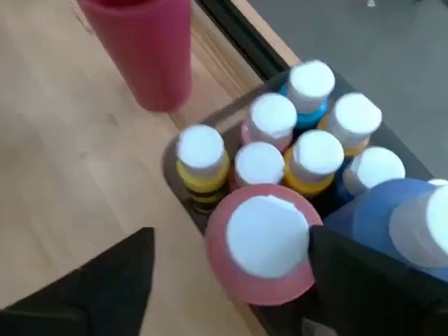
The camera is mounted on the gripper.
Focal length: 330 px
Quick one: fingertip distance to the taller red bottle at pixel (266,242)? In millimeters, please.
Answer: 9 millimeters
